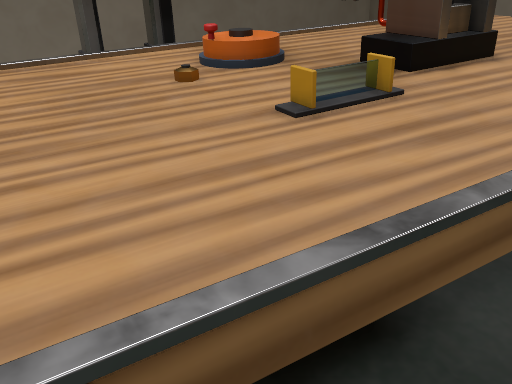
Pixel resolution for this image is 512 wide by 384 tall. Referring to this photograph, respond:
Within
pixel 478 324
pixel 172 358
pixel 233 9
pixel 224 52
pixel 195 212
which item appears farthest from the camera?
pixel 233 9

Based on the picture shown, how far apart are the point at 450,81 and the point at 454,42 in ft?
0.483

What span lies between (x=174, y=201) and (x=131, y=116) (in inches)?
10.98

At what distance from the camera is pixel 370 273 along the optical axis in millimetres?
323

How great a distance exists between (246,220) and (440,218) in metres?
0.146

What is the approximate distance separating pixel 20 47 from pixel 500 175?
5686 millimetres

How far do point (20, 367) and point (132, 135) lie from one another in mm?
377

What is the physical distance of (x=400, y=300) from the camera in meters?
0.356

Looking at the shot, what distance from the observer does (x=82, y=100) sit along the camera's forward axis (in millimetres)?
727

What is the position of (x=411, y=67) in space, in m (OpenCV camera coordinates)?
(0.276, -0.221, 0.827)

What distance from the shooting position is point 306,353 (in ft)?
1.046

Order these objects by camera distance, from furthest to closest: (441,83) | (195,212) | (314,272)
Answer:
(441,83)
(195,212)
(314,272)

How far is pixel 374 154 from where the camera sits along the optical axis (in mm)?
489

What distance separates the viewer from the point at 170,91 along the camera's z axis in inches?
29.98

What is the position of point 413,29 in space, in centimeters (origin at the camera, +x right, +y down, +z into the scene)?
(29.6, -30.5, 87.6)

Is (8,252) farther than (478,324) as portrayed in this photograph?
No

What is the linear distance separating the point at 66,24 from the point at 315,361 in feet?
16.844

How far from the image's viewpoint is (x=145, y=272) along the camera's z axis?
31.3cm

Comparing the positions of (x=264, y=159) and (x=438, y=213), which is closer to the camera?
(x=438, y=213)

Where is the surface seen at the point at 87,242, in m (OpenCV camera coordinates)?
(-0.126, 0.038, 0.350)

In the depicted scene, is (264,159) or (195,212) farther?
(264,159)

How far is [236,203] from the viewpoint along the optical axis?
399 mm

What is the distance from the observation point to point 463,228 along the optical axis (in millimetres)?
366
